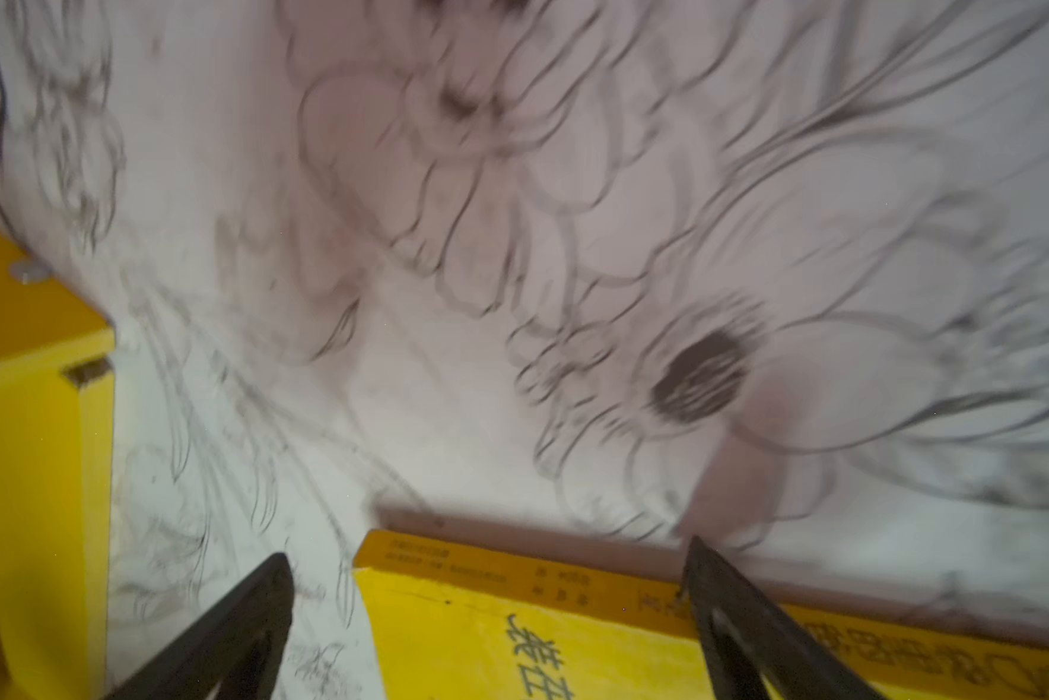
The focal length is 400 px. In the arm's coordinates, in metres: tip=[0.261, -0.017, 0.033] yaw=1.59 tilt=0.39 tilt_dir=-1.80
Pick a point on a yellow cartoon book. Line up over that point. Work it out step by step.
Yellow cartoon book: pixel (496, 632)
Where the gripper would land: (514, 503)
Gap right in the picture ≈ 0.000 m
Gap up in the picture ≈ -0.031 m
Picture right, in the arm's axes = (cos(yaw), sin(yaw)) = (cos(1.59), sin(1.59)) = (-0.019, 1.000)
Picture up, in the arm's axes = (-sin(yaw), cos(yaw)) = (-1.000, -0.019)
Move = gap right · picture right + gap up · picture up = 0.000 · (-0.019, 1.000) + (-0.031) · (-1.000, -0.019) = (0.031, 0.001) m
Target = tip + move = (0.261, -0.017) + (0.031, 0.001) = (0.292, -0.016) m
Length of the move = √(0.031² + 0.001²) = 0.031 m
Lined up to begin with (within 0.02 m)? 0.031 ≥ 0.02, so no
